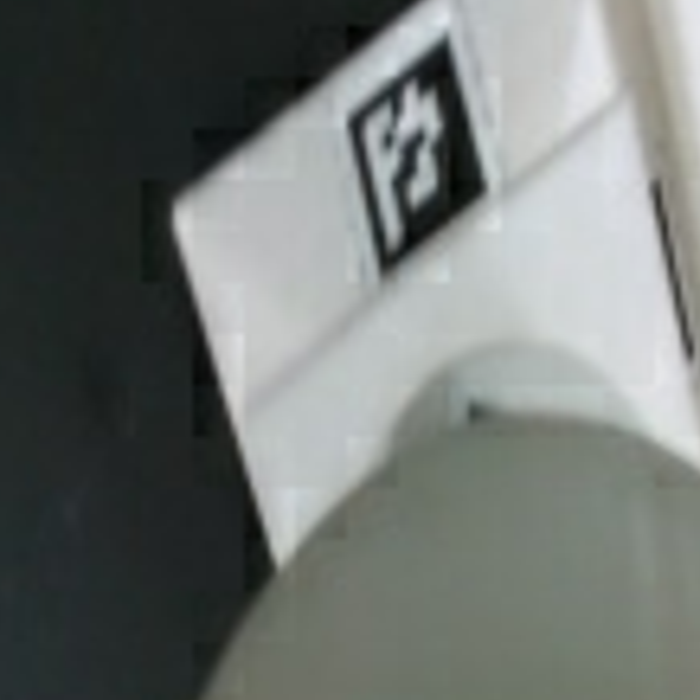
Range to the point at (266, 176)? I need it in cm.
18.6
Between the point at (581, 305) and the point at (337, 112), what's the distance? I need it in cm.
4.8
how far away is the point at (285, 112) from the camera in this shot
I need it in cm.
19.3
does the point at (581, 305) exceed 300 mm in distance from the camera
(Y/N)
N
